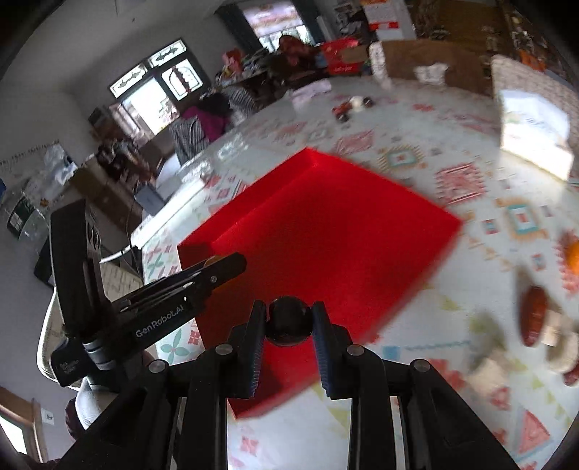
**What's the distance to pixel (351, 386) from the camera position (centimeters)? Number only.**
6.5

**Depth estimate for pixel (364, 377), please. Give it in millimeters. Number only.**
62

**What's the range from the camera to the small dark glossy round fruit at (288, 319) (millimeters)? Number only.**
108

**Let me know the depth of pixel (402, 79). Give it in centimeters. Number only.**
45.8

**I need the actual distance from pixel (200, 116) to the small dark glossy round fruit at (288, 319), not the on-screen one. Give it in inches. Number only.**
42.2

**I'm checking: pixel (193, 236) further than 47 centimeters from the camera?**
No

